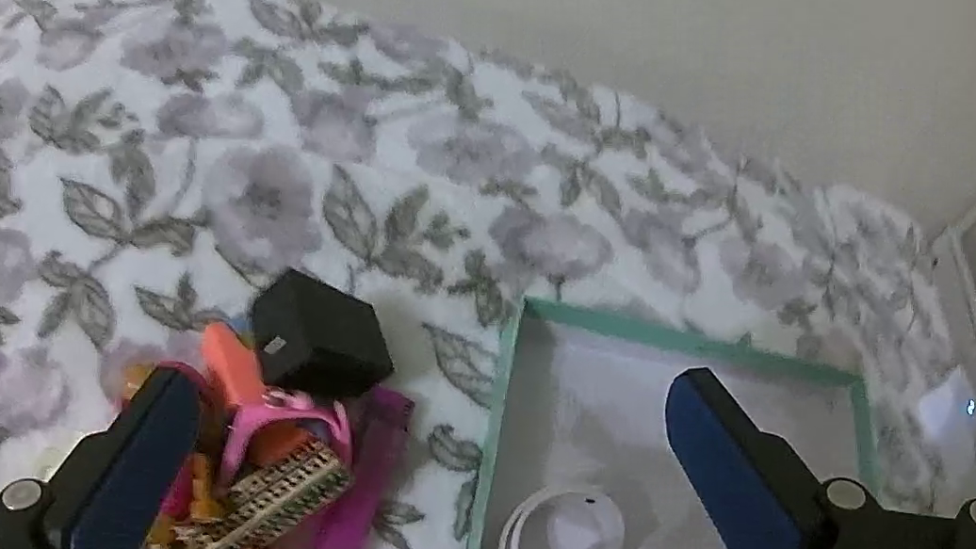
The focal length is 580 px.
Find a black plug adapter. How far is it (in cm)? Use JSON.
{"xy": [322, 334], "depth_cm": 21.5}
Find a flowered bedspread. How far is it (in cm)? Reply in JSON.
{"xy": [8, 147], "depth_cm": 28.6}
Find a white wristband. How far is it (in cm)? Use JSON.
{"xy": [563, 542], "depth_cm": 22.1}
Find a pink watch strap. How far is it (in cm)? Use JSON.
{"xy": [271, 417], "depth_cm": 19.9}
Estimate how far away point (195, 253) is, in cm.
27.5
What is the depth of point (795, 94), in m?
0.402
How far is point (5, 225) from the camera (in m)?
0.257
